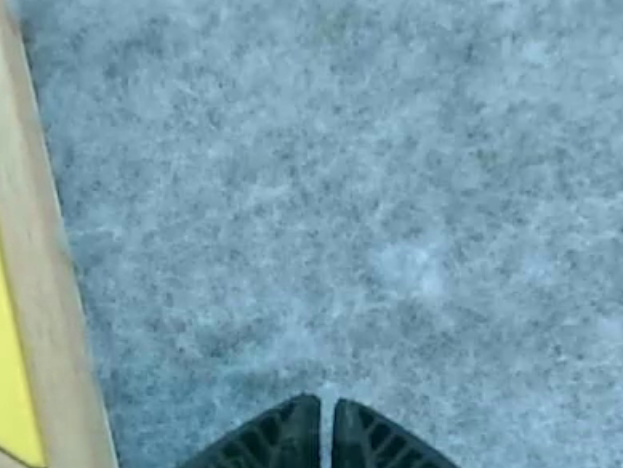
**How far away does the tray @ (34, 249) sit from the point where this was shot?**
I'd estimate 5.7 inches.

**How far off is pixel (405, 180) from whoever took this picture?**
5.7 inches or so.

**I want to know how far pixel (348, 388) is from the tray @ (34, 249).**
Straight line: 2.6 inches.

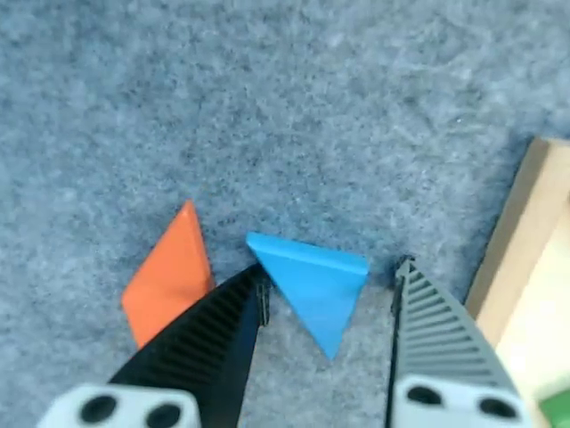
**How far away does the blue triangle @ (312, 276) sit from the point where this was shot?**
I'd estimate 4.3 inches.

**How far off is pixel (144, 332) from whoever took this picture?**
4.6 inches or so.

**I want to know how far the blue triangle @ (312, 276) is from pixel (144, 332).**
Straight line: 2.0 inches.

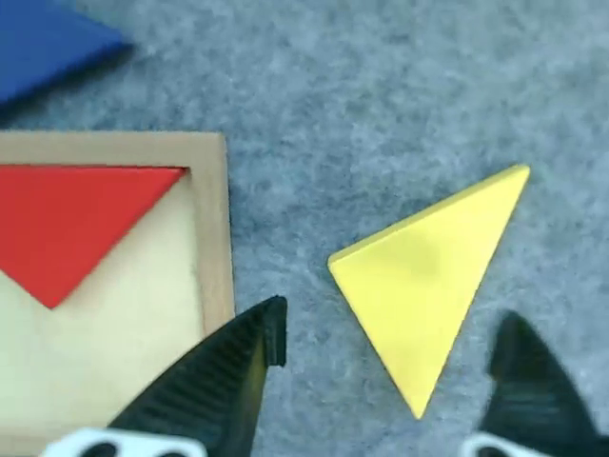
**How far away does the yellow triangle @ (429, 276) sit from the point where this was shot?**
I'd estimate 5.6 inches.

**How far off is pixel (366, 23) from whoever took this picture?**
5.0 inches or so.

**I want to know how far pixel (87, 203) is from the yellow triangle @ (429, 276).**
Straight line: 4.5 inches.

